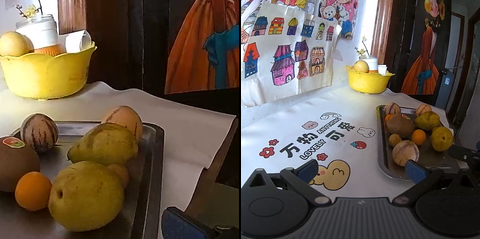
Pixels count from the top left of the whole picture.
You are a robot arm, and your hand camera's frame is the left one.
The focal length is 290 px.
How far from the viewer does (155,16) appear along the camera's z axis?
838 millimetres

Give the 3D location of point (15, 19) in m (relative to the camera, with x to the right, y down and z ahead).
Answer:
(-0.233, -0.236, 0.622)

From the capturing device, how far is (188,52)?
94.4 cm

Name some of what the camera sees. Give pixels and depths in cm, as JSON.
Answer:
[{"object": "yellow bowl", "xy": [47, 73], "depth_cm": 51.3}, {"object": "sticker", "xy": [13, 142], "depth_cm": 26.8}]

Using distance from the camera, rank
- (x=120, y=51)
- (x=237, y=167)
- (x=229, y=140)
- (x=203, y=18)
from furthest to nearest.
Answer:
(x=237, y=167) > (x=203, y=18) > (x=120, y=51) > (x=229, y=140)

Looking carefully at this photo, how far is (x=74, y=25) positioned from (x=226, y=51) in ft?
2.127

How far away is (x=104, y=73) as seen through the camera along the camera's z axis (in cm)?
75.1

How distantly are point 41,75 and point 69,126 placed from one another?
0.152 meters

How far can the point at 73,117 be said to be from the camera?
478 millimetres

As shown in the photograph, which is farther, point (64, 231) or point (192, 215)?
point (192, 215)

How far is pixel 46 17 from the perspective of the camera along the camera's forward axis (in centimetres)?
53.8

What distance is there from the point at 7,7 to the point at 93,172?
53.5 cm

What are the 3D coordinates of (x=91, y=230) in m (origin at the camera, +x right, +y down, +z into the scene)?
(-0.021, 0.088, 0.222)

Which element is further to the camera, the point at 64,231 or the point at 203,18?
the point at 203,18

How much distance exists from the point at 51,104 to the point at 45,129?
0.652 feet

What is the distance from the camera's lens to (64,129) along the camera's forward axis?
1.336ft

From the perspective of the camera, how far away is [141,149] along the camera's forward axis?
354 mm

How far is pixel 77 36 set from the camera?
1.907ft
